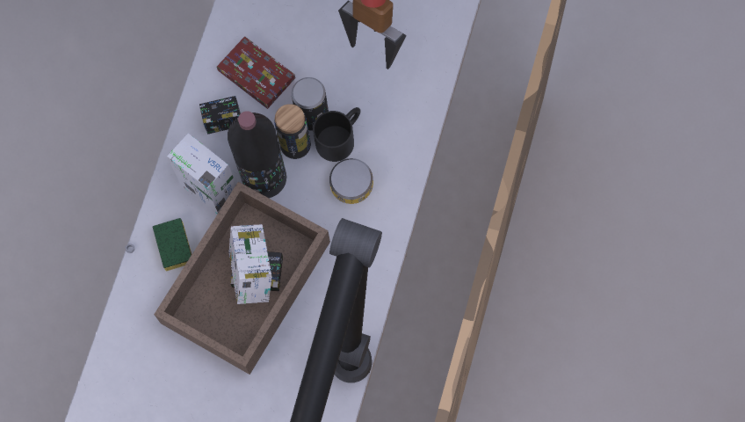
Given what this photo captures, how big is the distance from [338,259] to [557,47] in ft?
5.528

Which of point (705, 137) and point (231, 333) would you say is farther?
point (705, 137)

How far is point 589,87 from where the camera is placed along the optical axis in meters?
3.600

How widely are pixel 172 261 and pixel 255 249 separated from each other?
0.188 m

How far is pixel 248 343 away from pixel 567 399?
1.032 metres

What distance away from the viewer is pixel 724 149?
139.28 inches

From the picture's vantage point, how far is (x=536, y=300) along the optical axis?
3.428 metres

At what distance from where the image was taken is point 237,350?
8.606 ft

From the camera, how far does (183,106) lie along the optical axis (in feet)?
9.133

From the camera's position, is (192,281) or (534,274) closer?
(192,281)

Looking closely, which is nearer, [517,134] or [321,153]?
[517,134]

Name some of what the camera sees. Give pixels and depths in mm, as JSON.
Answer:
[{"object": "can", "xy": [310, 98], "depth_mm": 2650}, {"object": "sponge", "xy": [172, 243], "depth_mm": 2666}]

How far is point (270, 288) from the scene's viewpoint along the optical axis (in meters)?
2.562

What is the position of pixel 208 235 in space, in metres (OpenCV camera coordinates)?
(-0.310, 0.046, 2.620)

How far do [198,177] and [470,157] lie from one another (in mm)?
1145

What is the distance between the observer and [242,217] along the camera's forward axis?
8.874 feet

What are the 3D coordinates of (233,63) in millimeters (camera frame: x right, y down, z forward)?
(-280, -296, 2787)

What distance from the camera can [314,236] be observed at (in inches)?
104.55
